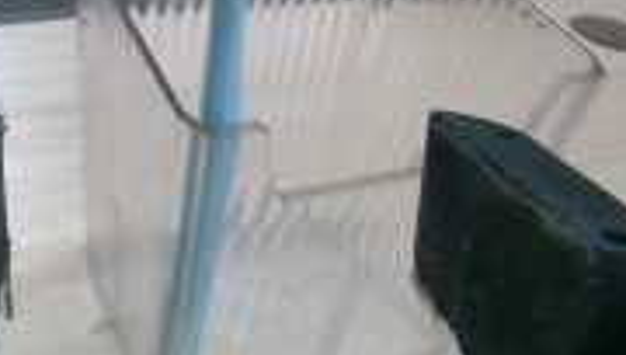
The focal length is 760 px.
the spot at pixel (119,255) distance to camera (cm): 20.2
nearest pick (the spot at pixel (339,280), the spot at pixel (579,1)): spot at pixel (339,280)
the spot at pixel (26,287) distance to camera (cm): 23.4
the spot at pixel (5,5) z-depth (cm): 169.2
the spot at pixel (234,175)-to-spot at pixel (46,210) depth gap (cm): 11.4
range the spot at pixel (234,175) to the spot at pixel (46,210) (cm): 14.0
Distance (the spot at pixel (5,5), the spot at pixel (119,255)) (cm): 169.5
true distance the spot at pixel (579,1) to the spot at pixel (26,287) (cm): 42.0
